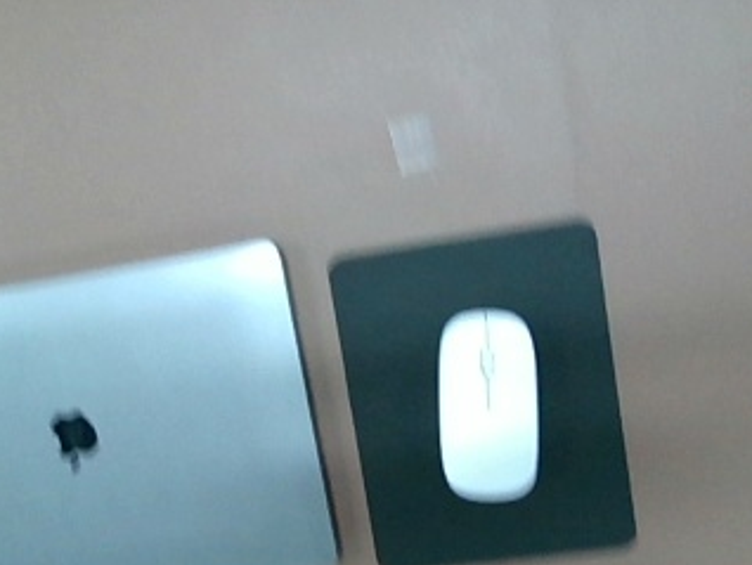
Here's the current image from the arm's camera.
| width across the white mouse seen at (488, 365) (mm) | 57 |
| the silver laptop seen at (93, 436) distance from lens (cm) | 59 |
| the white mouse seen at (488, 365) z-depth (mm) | 546 |
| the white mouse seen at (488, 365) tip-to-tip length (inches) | 5 |
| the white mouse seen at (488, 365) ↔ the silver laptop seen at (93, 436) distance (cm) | 26 |
